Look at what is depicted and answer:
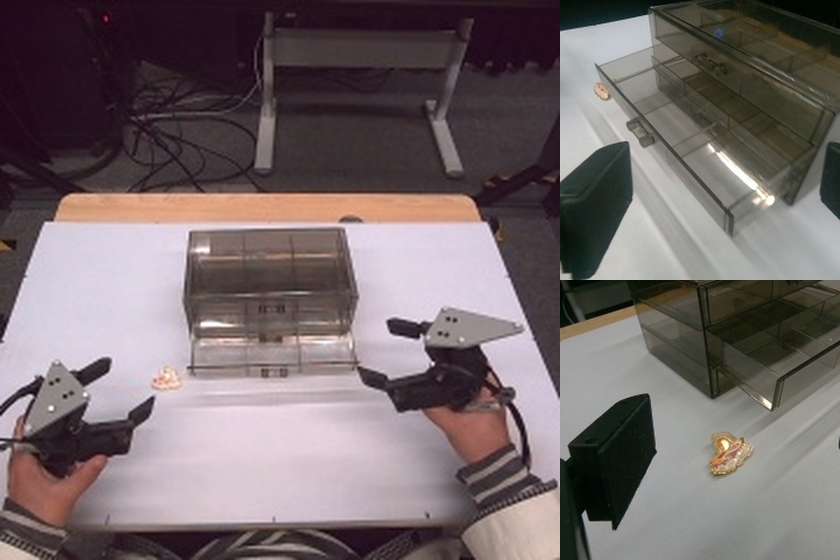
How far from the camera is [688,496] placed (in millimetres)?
180

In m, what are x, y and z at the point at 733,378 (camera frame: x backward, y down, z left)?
(-0.210, -0.035, -0.028)

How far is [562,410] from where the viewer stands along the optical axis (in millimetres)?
269

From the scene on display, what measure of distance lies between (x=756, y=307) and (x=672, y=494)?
0.17 metres

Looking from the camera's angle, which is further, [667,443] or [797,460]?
[667,443]

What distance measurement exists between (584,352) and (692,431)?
0.22 meters

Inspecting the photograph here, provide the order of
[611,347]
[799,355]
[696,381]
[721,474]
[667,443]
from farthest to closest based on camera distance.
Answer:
1. [611,347]
2. [799,355]
3. [696,381]
4. [667,443]
5. [721,474]

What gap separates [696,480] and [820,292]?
242 millimetres

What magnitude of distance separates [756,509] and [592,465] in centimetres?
12.4

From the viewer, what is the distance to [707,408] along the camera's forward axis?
242 millimetres

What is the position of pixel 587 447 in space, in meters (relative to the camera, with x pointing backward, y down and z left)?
(-0.070, 0.007, 0.029)

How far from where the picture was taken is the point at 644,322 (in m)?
0.29

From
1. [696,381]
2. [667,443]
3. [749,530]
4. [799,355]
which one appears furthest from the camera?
[799,355]

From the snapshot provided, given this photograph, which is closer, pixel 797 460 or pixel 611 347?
pixel 797 460

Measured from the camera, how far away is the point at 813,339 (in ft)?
0.99

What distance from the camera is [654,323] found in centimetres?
27.0

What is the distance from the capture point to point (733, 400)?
0.25m

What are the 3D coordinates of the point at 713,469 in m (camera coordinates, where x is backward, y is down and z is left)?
(-0.186, 0.036, -0.010)

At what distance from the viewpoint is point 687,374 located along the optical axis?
26.7 cm

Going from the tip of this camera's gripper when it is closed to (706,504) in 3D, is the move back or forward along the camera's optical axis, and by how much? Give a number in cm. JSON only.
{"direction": "forward", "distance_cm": 6.4}

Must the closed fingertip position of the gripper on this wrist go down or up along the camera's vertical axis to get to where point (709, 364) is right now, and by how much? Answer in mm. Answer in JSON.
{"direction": "up", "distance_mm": 51}

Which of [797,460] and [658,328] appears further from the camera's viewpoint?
[658,328]

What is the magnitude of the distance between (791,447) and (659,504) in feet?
0.36

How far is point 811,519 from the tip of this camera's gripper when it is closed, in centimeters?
9.1

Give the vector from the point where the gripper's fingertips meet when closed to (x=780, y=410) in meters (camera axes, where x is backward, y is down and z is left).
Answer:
(-0.119, -0.011, -0.051)

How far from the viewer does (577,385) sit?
0.978ft

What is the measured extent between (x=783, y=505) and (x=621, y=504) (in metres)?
0.12
